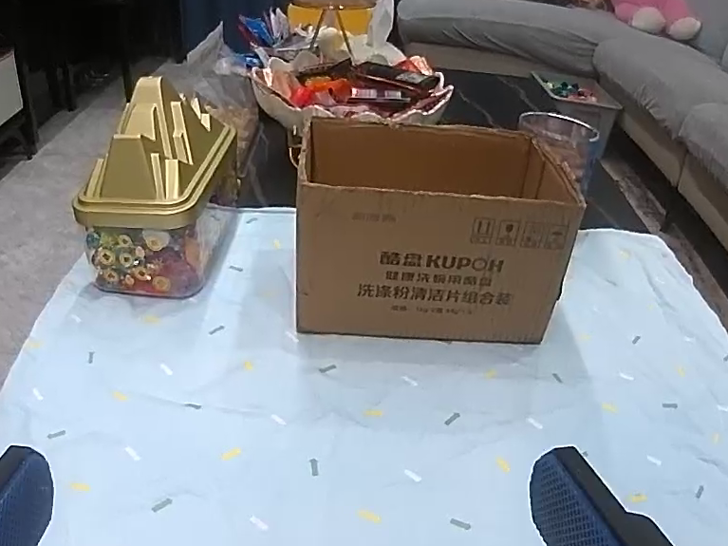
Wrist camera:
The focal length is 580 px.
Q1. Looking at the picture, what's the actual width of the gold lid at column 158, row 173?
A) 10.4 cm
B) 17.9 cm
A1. A)

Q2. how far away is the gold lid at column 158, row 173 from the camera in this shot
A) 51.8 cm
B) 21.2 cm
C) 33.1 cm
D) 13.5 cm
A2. A)

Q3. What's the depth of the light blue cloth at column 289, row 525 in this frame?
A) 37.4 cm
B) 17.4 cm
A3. A)

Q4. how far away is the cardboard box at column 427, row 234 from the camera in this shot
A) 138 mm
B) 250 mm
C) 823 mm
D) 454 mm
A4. D)

